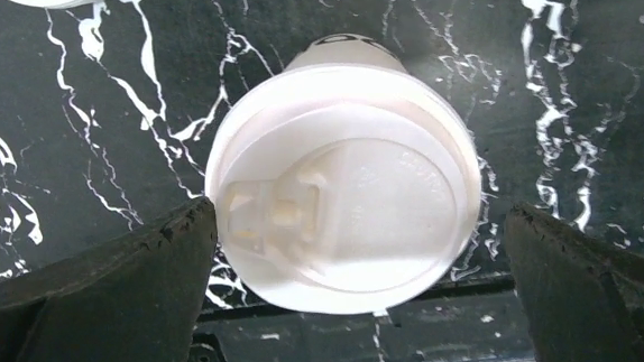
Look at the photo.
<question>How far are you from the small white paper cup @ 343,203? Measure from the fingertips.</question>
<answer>0.7 cm</answer>
